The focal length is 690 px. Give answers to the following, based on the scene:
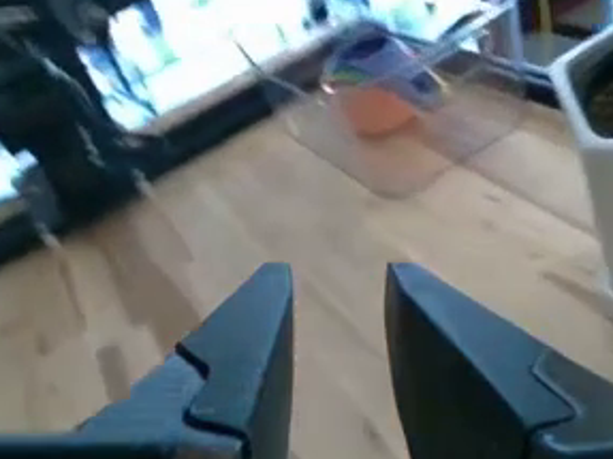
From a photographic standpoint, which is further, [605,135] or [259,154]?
[259,154]

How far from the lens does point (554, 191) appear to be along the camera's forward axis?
48.6cm

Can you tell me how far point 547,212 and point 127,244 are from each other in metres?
0.371

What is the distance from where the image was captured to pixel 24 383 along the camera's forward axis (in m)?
0.524

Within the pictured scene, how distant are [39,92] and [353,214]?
321 millimetres

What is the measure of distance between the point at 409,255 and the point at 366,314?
60mm

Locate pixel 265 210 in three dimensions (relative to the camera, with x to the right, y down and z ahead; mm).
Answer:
(-36, -18, 602)

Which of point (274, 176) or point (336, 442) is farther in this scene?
point (274, 176)

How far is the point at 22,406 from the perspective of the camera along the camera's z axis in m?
0.502

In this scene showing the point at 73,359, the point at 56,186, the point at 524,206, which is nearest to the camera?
the point at 524,206

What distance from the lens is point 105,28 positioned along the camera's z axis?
546mm

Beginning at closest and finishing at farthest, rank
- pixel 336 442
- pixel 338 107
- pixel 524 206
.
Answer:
pixel 336 442
pixel 524 206
pixel 338 107

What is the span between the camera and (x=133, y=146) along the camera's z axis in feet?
2.468

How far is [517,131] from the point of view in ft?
1.832

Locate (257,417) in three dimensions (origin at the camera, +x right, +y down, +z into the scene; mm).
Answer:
(-4, 17, 63)

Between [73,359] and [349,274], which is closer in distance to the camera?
[349,274]

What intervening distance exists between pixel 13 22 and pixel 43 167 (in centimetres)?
20.7

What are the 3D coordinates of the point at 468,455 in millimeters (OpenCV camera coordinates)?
(17, 24, 75)

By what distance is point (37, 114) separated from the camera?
2.059 ft

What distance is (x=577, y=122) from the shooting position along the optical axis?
0.293 metres

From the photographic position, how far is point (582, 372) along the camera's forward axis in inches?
2.84

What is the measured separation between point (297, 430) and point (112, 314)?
0.221m

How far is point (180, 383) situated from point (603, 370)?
34.1 centimetres
